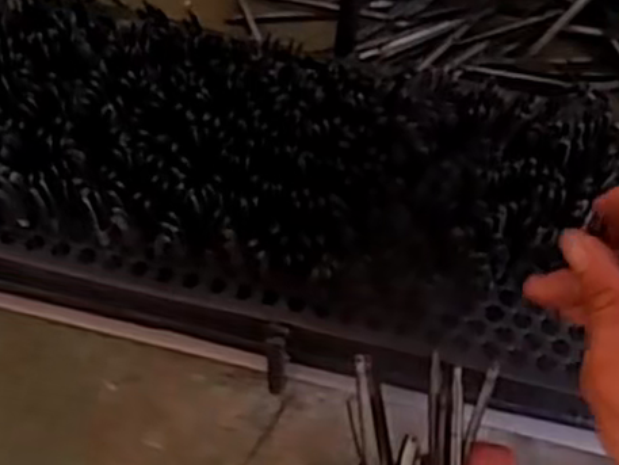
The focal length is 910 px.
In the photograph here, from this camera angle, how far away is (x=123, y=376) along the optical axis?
46.4cm

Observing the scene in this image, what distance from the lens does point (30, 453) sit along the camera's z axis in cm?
44.5

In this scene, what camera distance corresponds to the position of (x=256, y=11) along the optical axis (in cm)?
55.4

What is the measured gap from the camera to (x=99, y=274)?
0.393 meters

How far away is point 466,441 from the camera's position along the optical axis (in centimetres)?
36.7

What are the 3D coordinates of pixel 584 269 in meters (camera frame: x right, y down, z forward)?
(0.096, 0.012, 0.324)

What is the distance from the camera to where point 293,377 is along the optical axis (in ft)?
1.536

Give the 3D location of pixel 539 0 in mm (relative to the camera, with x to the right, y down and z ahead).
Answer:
(139, -141, 550)

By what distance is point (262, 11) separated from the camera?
55.5cm

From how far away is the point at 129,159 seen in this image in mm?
380

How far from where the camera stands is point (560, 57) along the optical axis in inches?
21.57
